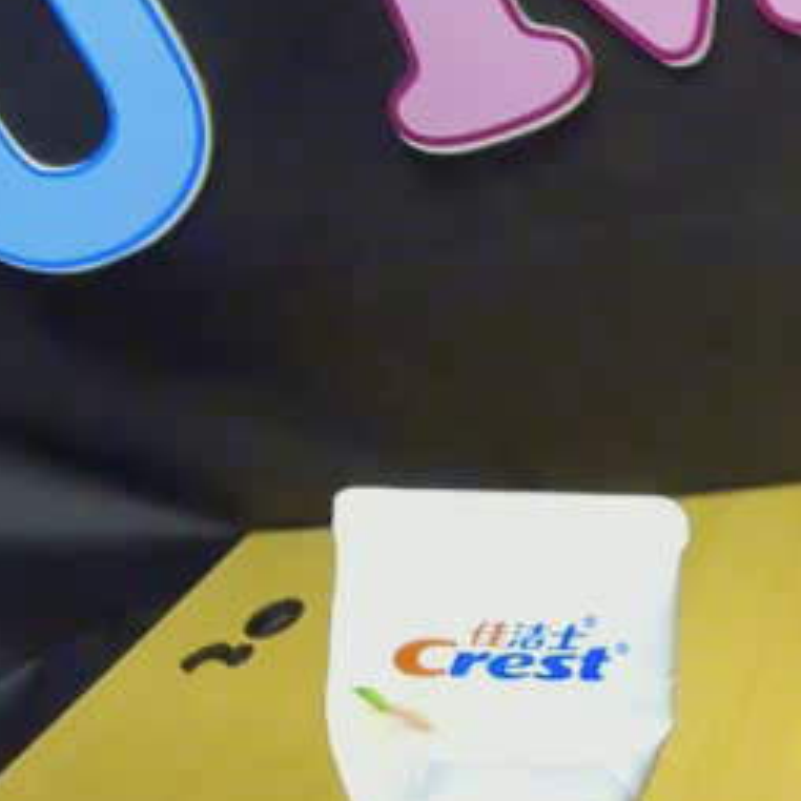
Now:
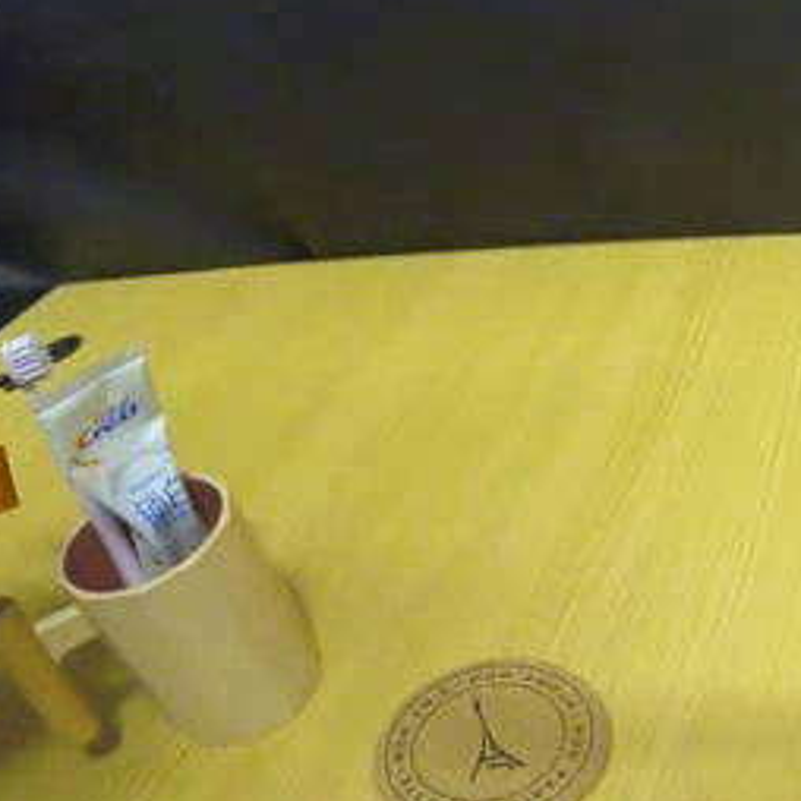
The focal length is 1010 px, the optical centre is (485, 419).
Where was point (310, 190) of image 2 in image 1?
[575, 431]
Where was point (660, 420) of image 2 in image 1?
out of view
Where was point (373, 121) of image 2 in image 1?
[655, 357]
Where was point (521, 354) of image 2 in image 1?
out of view
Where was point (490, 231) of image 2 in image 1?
[780, 466]
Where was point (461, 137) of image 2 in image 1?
[757, 370]
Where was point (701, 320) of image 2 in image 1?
out of view
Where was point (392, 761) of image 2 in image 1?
out of view
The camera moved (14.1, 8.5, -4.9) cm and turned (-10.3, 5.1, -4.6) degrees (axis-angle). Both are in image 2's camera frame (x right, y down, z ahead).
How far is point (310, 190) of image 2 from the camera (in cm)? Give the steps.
Same point in image 1: (575, 431)
Lens distortion: too large to triangulate
Depth by eye ≈ 75.9 cm
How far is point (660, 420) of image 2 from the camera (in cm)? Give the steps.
Same point in image 1: out of view, so can't triangulate
Depth by eye ≈ 50.7 cm
